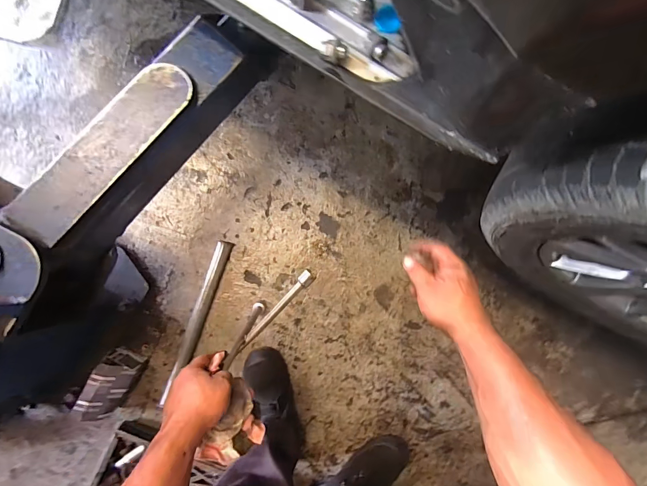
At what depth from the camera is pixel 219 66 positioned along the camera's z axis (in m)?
0.522

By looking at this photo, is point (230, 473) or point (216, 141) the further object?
point (216, 141)

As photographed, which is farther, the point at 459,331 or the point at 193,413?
the point at 193,413

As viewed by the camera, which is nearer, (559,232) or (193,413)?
(193,413)

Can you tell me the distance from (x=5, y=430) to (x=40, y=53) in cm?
88.4

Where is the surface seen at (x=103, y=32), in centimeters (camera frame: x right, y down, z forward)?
(-54.1, -51.9, 86.5)

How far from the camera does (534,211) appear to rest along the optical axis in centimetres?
52.6

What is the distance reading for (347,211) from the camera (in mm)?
933

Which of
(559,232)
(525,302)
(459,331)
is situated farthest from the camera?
(525,302)

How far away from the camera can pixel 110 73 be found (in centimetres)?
86.7

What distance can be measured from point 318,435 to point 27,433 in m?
0.688

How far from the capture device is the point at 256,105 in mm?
913

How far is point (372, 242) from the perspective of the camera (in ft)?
3.092

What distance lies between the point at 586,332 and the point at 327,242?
774mm

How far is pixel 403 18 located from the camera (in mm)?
382

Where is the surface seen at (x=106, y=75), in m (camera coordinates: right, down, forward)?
(-0.533, -0.412, 0.866)

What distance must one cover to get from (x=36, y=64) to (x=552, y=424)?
120.8cm

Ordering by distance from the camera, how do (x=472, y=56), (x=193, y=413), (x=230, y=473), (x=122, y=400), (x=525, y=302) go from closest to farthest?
1. (x=472, y=56)
2. (x=193, y=413)
3. (x=230, y=473)
4. (x=122, y=400)
5. (x=525, y=302)

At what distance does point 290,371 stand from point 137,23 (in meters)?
0.957

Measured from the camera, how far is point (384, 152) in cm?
95.0

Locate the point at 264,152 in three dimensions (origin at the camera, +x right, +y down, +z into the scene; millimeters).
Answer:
(-155, -237, 914)

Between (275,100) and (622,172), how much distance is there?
0.766 meters

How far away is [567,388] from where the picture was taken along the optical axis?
3.300 ft
